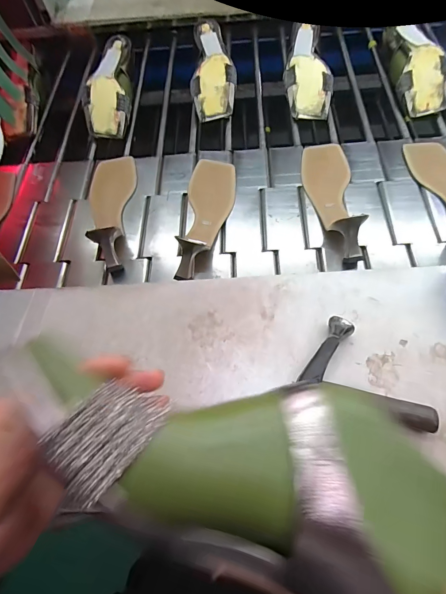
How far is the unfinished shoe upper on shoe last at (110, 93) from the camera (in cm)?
65.2
